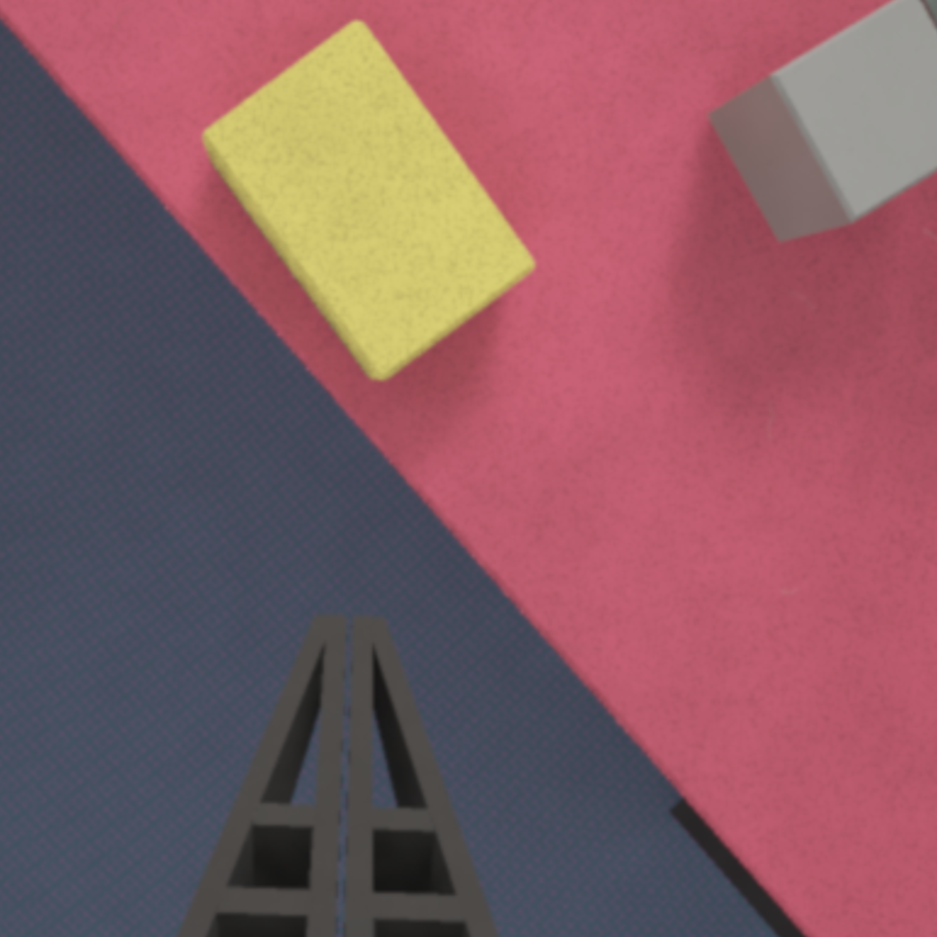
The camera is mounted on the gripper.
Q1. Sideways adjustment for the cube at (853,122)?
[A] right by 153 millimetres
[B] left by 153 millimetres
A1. A

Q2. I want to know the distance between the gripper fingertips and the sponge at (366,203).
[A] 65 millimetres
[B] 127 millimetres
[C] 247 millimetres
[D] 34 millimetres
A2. C

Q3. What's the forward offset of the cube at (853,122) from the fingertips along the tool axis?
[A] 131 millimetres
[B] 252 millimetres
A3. B

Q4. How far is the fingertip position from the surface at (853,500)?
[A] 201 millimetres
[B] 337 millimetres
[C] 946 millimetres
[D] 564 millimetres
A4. B

